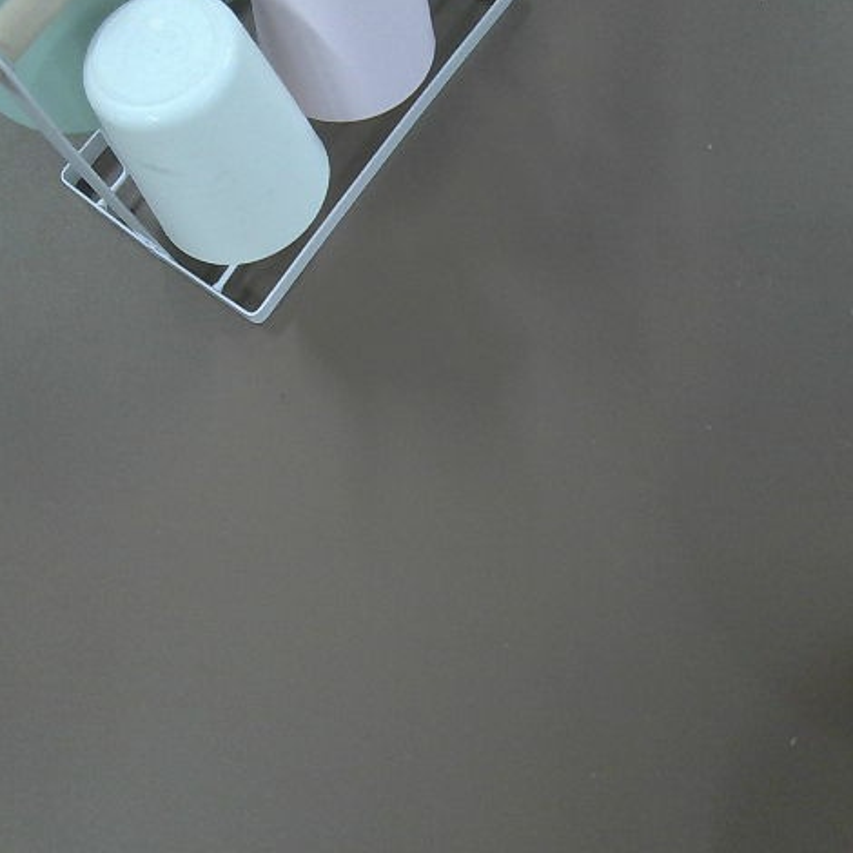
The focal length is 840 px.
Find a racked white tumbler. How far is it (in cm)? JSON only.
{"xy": [224, 158], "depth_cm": 29.5}
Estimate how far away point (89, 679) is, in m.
0.403
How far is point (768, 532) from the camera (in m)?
0.394
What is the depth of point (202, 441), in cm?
42.0
